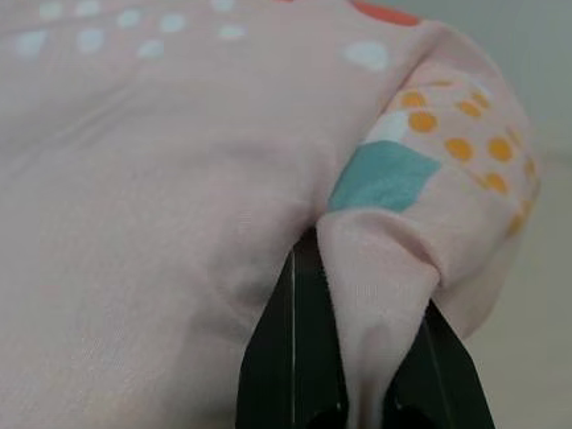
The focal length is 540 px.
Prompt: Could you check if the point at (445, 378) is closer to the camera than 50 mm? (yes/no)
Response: No

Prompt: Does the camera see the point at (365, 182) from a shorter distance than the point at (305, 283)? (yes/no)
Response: No

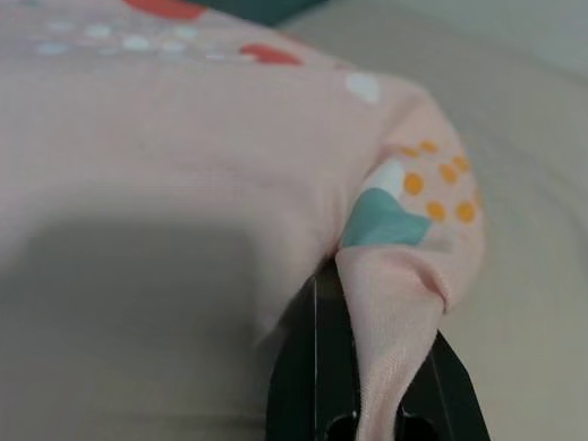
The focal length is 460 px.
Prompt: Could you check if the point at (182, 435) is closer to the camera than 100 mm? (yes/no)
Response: Yes

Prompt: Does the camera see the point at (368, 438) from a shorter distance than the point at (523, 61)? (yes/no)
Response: Yes

